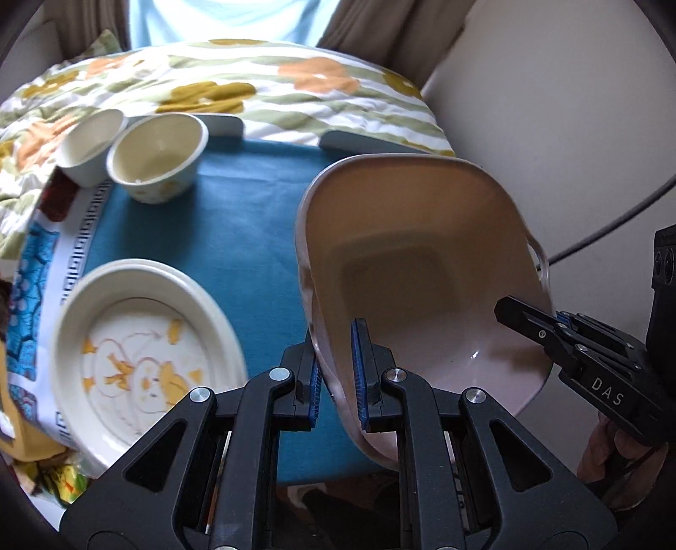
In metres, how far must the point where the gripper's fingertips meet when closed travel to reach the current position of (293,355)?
0.04

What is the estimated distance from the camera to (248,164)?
296 millimetres

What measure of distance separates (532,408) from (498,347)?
2.108 feet

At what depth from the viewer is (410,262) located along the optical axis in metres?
0.17

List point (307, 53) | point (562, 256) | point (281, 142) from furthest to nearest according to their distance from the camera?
point (307, 53) → point (562, 256) → point (281, 142)

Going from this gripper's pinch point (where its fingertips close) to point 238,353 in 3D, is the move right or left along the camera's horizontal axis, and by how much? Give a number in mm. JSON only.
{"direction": "left", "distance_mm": 74}

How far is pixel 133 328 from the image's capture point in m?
0.16

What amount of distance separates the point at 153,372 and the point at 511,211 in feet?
0.95

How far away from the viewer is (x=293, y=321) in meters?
0.23

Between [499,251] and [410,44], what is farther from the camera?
[410,44]

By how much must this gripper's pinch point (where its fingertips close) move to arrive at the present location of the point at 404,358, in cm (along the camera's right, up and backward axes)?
(4.2, -2.7, -2.1)

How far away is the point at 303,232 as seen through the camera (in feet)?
0.32

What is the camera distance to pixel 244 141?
0.30m

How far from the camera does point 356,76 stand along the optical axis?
2.646 feet

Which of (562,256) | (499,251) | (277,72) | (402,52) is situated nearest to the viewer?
(499,251)

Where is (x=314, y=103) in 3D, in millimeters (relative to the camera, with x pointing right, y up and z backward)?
(-72, 465, -677)

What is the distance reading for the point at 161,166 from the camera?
0.24 m

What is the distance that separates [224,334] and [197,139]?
205 mm

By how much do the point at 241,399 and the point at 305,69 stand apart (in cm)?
99.6

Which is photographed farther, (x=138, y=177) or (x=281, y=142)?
(x=281, y=142)

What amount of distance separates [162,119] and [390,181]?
0.27 meters

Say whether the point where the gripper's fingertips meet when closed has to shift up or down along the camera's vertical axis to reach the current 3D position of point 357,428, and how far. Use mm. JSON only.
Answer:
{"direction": "down", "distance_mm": 26}

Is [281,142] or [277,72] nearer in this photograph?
[281,142]

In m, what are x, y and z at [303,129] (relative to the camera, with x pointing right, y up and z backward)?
(-0.093, 0.344, -0.623)

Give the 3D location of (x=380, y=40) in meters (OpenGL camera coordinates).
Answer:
(0.195, 1.018, -0.879)

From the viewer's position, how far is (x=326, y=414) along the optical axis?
200 millimetres

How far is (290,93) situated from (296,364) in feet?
2.65
